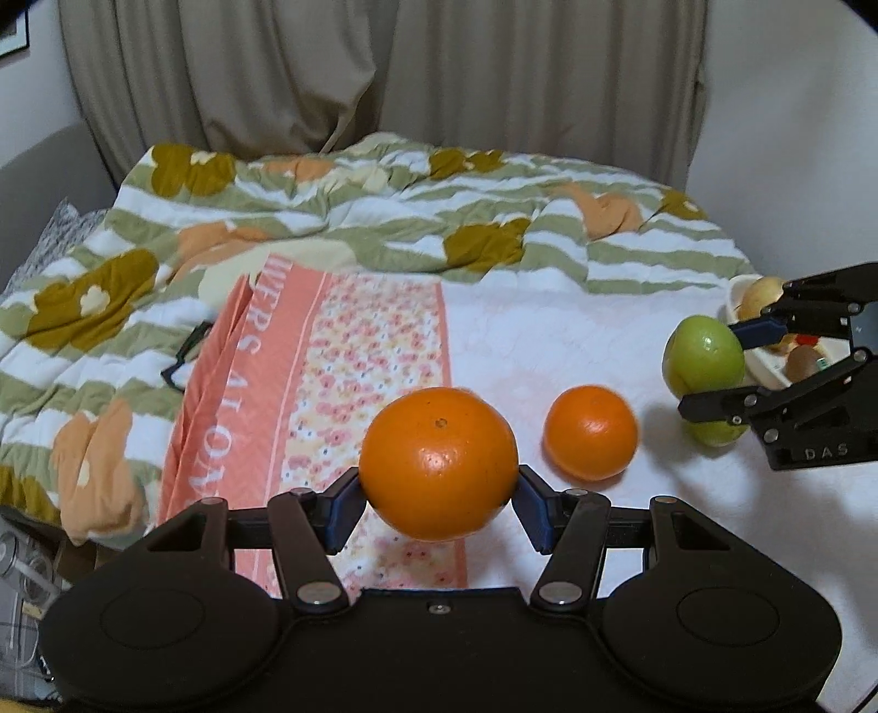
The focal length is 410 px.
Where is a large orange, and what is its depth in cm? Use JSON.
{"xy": [440, 456], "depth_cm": 12.2}
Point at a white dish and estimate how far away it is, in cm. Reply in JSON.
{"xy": [766, 365], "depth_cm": 25.9}
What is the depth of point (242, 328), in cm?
30.7
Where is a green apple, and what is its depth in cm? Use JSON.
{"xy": [702, 357], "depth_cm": 18.3}
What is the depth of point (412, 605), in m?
0.06
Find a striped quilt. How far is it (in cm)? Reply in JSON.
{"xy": [89, 333], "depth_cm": 57.4}
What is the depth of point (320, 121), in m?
1.06
